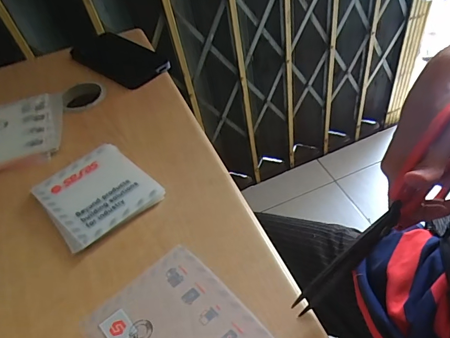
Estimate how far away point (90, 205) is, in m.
0.373
